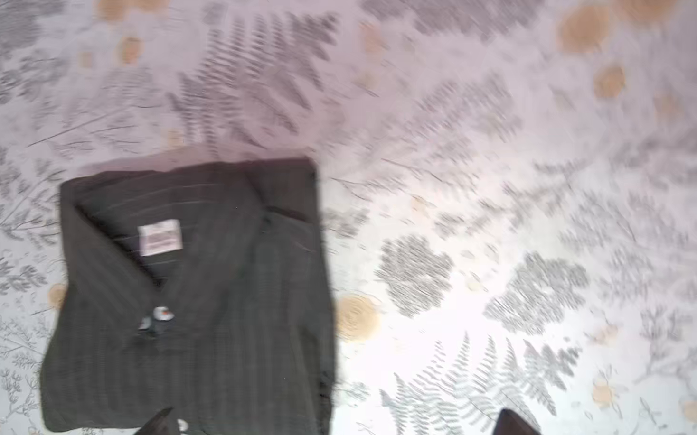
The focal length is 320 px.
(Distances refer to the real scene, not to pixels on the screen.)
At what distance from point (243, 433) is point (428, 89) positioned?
0.278m

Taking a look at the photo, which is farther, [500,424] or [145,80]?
[145,80]

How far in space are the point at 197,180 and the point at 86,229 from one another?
9.2 centimetres

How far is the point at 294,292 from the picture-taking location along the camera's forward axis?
22.6cm

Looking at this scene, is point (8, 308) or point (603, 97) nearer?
point (603, 97)

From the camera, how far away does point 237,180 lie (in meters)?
0.233

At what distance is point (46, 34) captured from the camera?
290 mm

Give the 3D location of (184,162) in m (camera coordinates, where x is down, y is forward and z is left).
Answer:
(-0.043, 0.276, 0.143)

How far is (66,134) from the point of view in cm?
29.2

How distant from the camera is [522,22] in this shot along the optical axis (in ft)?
0.763

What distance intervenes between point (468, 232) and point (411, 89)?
0.355 ft

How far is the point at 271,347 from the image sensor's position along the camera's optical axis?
8.93 inches

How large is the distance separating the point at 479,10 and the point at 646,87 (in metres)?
0.119

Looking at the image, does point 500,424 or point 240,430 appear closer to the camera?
point 500,424

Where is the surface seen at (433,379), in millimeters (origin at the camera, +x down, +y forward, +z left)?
(125, 253, -68)

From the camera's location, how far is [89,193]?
245 mm

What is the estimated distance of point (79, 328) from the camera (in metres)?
0.247

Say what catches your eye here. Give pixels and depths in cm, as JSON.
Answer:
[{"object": "folded charcoal pinstripe shirt", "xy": [190, 300], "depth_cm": 22.8}]
